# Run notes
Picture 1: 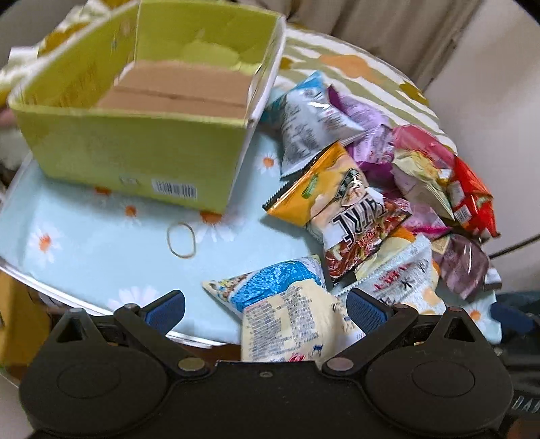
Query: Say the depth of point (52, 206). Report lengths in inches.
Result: 8.3
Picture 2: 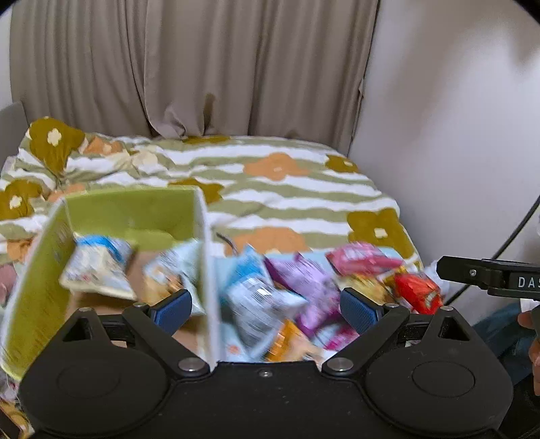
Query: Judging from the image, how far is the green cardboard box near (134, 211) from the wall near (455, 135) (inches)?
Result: 44.2
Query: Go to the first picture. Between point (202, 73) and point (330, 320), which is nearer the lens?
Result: point (330, 320)
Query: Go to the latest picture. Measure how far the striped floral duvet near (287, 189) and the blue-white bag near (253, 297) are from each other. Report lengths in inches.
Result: 28.7
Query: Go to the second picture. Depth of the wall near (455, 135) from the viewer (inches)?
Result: 29.9
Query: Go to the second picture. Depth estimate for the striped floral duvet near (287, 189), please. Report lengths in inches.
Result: 38.8
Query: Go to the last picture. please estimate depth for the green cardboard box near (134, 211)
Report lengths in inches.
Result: 14.8
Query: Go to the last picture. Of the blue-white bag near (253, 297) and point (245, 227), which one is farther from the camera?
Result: point (245, 227)
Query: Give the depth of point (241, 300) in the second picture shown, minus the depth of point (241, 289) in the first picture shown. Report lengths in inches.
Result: 4.6
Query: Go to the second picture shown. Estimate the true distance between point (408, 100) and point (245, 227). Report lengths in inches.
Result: 39.9
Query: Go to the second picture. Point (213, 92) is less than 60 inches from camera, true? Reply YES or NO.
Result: YES.
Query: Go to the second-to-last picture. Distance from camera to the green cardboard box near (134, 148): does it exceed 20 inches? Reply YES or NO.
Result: NO.
